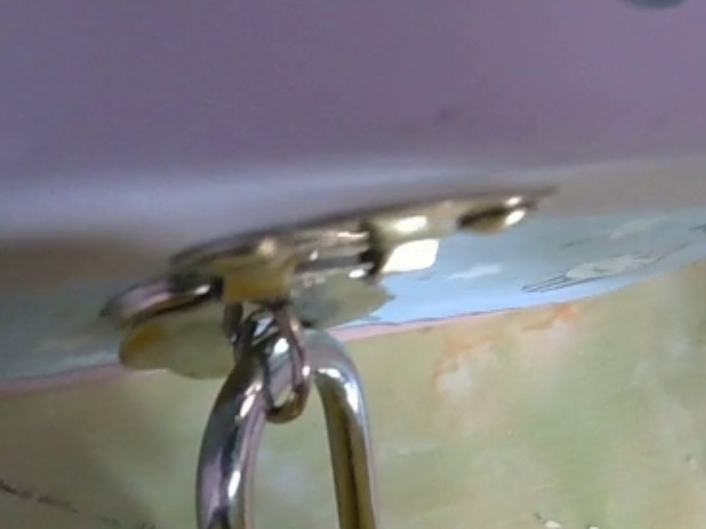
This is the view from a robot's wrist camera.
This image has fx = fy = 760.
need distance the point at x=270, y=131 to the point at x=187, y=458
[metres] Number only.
0.074
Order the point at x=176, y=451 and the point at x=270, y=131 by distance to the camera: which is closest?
point at x=270, y=131
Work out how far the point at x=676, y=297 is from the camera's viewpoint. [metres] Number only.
0.139
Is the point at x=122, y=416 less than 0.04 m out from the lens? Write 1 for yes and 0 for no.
0
